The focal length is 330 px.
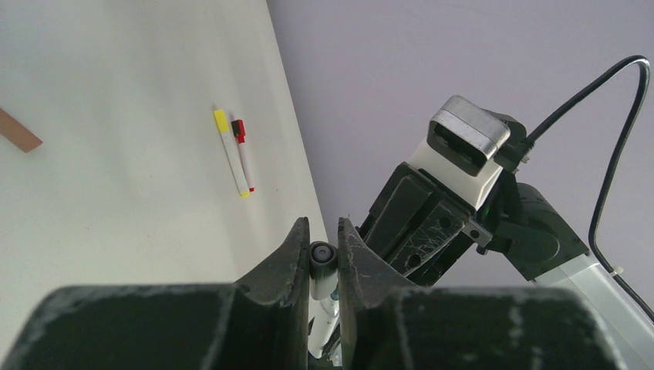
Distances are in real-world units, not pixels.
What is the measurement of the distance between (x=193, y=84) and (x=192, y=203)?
0.517 ft

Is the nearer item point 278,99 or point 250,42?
point 250,42

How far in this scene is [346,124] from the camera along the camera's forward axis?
0.731 m

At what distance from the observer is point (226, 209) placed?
1.382 feet

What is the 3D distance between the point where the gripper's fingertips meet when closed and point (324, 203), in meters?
0.616

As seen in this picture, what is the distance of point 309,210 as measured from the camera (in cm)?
65.9

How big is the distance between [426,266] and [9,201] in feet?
0.932

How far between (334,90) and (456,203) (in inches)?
22.25

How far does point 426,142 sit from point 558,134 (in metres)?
0.537

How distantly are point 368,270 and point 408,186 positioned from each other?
0.144 metres

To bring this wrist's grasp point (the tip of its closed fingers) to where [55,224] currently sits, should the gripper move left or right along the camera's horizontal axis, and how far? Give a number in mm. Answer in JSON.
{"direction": "left", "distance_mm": 195}

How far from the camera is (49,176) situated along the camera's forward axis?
0.240 m

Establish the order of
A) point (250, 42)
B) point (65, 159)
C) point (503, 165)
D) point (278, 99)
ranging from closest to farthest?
point (503, 165) < point (65, 159) < point (250, 42) < point (278, 99)

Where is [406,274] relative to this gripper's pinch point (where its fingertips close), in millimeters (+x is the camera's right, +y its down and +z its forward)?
(53, 41, 71)

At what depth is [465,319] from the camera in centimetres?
3.2

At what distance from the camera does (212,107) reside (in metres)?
0.443

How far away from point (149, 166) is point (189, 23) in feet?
0.748

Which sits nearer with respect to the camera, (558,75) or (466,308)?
(466,308)

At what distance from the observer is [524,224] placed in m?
0.277

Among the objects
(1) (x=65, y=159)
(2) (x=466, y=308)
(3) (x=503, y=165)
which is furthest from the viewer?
(1) (x=65, y=159)

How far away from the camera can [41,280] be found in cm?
22.1

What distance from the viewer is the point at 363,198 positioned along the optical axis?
29.08 inches

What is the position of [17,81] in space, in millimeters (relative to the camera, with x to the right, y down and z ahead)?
(-223, -75, 235)

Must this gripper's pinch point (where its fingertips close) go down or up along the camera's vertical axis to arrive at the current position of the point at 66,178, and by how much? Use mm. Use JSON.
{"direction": "up", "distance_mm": 24}

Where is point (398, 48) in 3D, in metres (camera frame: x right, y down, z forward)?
(0.144, -0.286, 0.684)

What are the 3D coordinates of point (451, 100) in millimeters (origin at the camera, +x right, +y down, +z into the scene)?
(74, -52, 199)

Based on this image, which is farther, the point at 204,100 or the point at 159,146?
the point at 204,100
